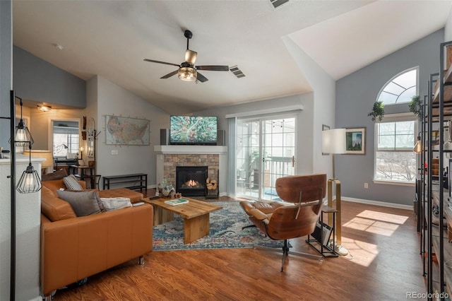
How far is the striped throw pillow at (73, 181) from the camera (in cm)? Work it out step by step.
Edge pixels: (63, 177), (83, 189)
Real size ≈ 36.3 cm
Size in pixels = √((83 − 63)² + (189 − 177)²) = 23 px
Focal length ≈ 210 px
Distance = focal length × real size ÷ size in pixels = 210 × 36.3 ÷ 23 = 331.4 cm
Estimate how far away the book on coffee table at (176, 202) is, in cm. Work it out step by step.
Edge pixels: (165, 203), (188, 200)
Real size ≈ 37.3 cm
Size in pixels = √((188 − 165)² + (203 − 200)²) = 23 px
Distance = focal length × real size ÷ size in pixels = 210 × 37.3 ÷ 23 = 340.6 cm
